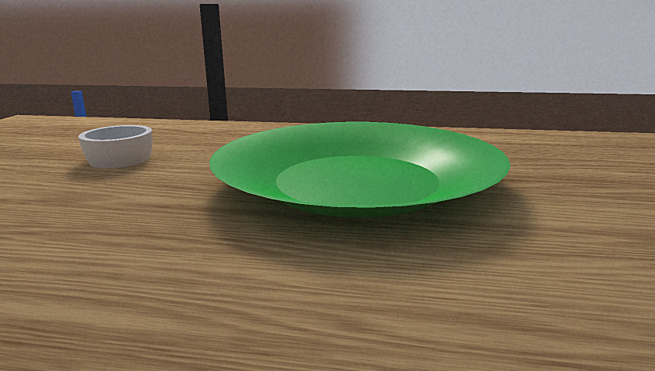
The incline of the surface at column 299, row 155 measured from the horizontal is 23 degrees.
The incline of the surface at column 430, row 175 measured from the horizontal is 2 degrees.
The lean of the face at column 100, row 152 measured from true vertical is 8 degrees.
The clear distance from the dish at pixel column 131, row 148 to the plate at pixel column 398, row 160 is 2.9 in.
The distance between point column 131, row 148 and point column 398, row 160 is 7.9 in.
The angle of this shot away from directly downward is 70 degrees.
